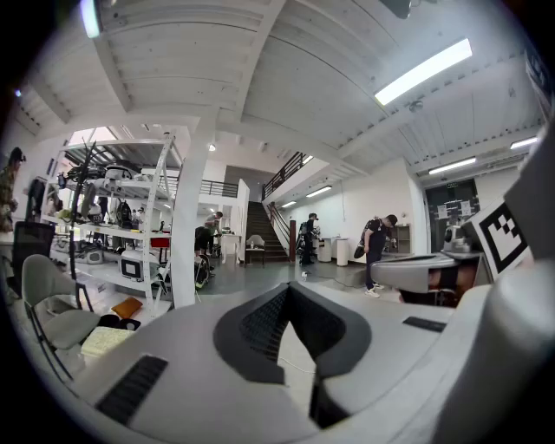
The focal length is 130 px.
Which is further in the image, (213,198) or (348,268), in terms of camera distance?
(213,198)

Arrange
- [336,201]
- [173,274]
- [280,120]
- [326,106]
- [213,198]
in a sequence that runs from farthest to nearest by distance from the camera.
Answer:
1. [213,198]
2. [336,201]
3. [280,120]
4. [326,106]
5. [173,274]

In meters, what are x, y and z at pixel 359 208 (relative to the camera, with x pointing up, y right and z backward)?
(0.273, 1.909, -3.076)

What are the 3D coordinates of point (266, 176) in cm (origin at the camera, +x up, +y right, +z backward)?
(237.1, -98.1, -701.0)

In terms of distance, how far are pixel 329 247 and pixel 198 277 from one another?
3.240 metres

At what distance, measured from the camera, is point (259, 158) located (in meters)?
6.671

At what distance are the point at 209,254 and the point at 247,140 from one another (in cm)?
540.7

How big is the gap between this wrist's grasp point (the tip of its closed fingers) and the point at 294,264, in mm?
3260

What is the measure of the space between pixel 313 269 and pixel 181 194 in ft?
8.833

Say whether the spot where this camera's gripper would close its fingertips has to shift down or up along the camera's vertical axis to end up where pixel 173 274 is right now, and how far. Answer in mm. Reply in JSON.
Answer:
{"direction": "down", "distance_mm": 508}

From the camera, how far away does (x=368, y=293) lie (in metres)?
1.748

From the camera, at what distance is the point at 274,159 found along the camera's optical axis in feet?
23.061

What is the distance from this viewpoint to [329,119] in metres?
1.561

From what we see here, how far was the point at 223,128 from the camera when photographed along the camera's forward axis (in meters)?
1.520

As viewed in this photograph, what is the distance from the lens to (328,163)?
2.528 metres

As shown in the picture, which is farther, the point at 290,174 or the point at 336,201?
the point at 290,174

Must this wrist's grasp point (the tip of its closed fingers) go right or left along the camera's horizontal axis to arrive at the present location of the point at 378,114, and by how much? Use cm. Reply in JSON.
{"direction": "right", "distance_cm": 128.8}

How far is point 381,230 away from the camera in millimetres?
1941

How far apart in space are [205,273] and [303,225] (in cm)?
252.9

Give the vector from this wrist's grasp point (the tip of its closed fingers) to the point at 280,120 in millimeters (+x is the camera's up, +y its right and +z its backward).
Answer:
(1504, -66, -1538)

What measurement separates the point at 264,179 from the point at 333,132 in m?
5.525

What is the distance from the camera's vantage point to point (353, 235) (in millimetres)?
3190

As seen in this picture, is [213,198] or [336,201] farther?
[213,198]

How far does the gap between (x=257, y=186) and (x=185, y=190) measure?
5808mm

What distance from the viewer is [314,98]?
4.095 ft

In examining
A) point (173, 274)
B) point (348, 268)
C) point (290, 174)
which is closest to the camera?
point (173, 274)

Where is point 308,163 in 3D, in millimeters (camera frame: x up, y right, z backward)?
(1423, 606, -3161)
